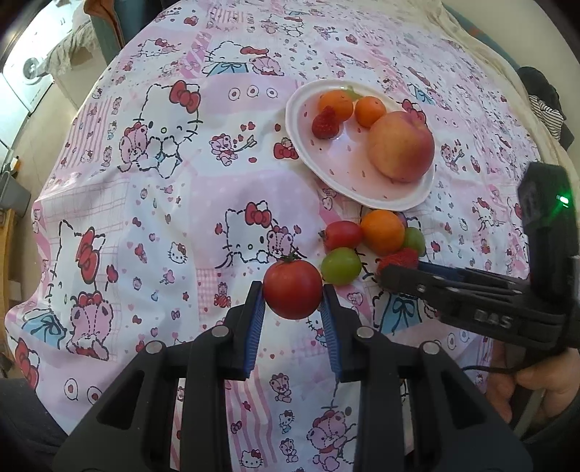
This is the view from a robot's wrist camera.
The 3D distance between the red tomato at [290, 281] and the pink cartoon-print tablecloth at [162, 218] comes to 132 millimetres.
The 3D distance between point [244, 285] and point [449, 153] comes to 349 millimetres.
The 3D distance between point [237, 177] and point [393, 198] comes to 166 millimetres.
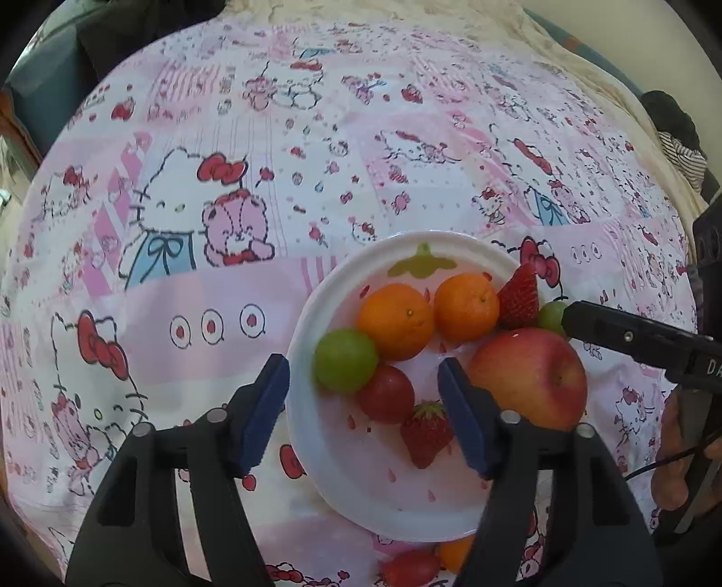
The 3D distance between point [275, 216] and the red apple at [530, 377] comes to 174 millimetres.
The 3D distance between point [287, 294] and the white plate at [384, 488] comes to 128 millimetres.
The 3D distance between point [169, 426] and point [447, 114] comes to 375 millimetres.
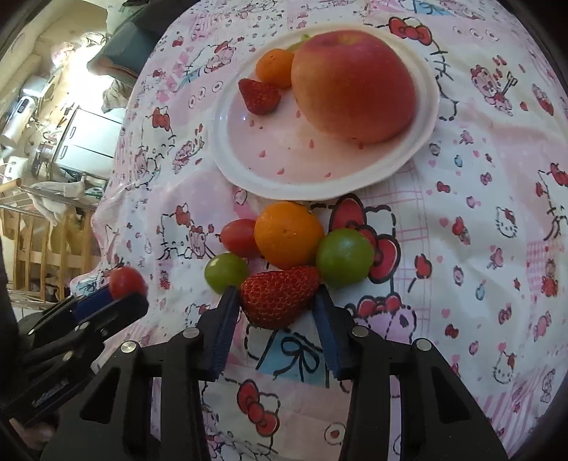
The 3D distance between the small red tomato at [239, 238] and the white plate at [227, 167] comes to 61 millimetres.
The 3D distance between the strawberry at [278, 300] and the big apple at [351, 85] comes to 119 millimetres.
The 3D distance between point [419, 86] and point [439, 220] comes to 98 millimetres.
